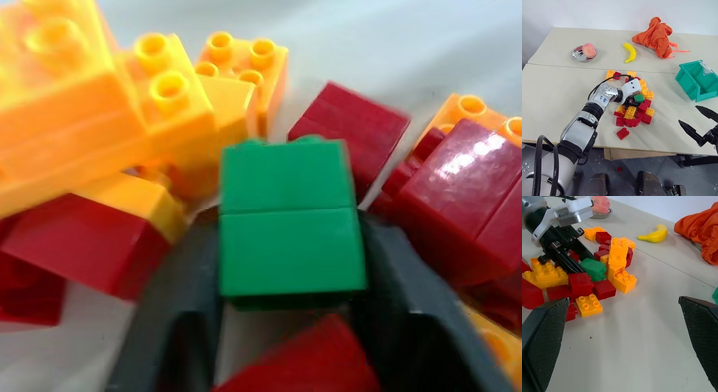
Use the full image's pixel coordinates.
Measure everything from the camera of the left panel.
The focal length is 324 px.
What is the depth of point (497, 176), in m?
0.08
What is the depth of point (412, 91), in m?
0.13
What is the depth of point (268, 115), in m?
0.11
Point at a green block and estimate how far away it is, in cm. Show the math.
Location: (288, 237)
Opposite edges: (218, 224), (358, 220)
Apparent size = √((358 - 218)² + (224 - 220)²) = 140 px
Real size ≈ 3.3 cm
Depth = focal length × real size / apparent size = 324 × 3.3 / 140 = 7.6 cm
